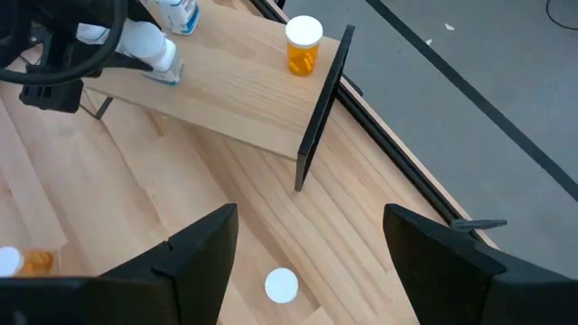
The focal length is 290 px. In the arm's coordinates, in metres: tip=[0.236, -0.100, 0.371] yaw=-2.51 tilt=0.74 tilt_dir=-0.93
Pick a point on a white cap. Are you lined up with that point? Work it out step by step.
White cap: at (282, 285)
Where the gripper would land if it went straight down: (296, 264)
Error right in the image ≈ -0.020 m
Error up in the image ≈ -0.031 m
Image right, in the arm's axes = (cos(yaw), sin(yaw)) = (cos(-2.51), sin(-2.51)) = (-0.807, -0.590)
Image up, in the arm's axes = (-sin(yaw), cos(yaw)) = (0.590, -0.807)
Move = error right × image right + error up × image up = -0.020 × (-0.807, -0.590) + (-0.031) × (0.590, -0.807) = (-0.002, 0.037) m
New position = tip + move = (0.236, -0.100) + (-0.002, 0.037) = (0.234, -0.063) m
Length of the move = √((-0.002)² + 0.037²) = 0.037 m
Lined up (within 0.02 m)? 0.037 ≥ 0.02, so no
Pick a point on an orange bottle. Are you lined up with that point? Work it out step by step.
Orange bottle: at (302, 45)
Where the gripper would land if it went straight down: (296, 264)
Error right in the image ≈ 0.007 m
Error up in the image ≈ 0.234 m
Image right, in the arm's axes = (cos(yaw), sin(yaw)) = (cos(-2.51), sin(-2.51)) = (-0.807, -0.590)
Image up, in the arm's axes = (-sin(yaw), cos(yaw)) = (0.590, -0.807)
Move = error right × image right + error up × image up = 0.007 × (-0.807, -0.590) + 0.234 × (0.590, -0.807) = (0.132, -0.193) m
New position = tip + move = (0.236, -0.100) + (0.132, -0.193) = (0.368, -0.293) m
Length of the move = √(0.132² + (-0.193)²) = 0.234 m
Lined up (within 0.02 m)? 0.234 ≥ 0.02, so no
